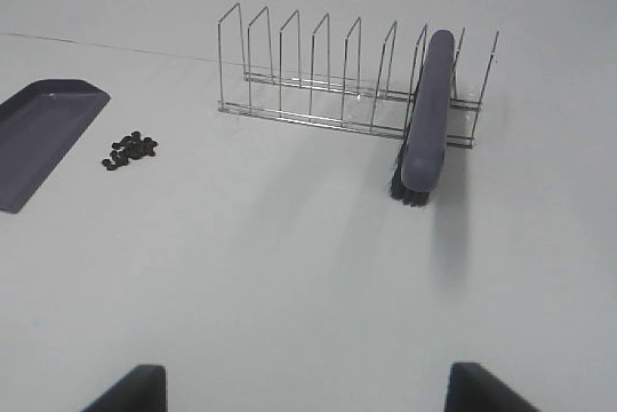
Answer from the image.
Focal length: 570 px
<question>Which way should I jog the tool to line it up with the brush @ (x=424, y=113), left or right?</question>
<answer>Pretty sure it's right.</answer>
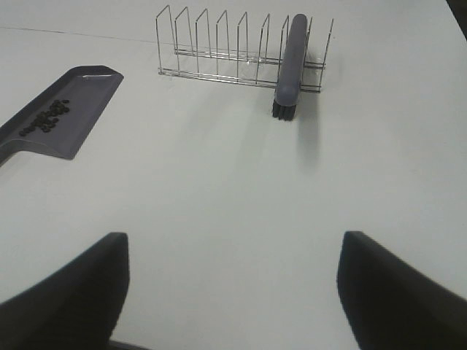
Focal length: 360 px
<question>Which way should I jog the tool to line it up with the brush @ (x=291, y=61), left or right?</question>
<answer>Pretty sure it's right.</answer>
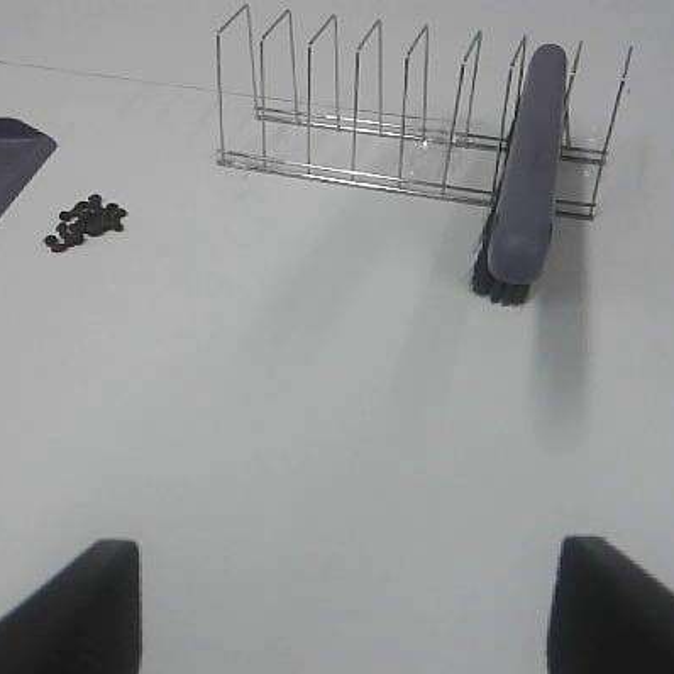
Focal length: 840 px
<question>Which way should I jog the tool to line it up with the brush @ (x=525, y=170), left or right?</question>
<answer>Pretty sure it's right.</answer>
